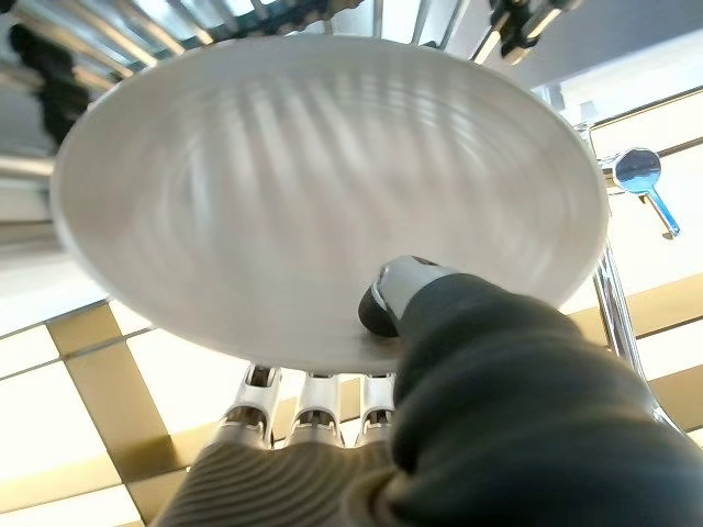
> Can you tell how far the point at <543, 81> is from the camera? I need it in inches. Format: JSON
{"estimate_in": 12.5}
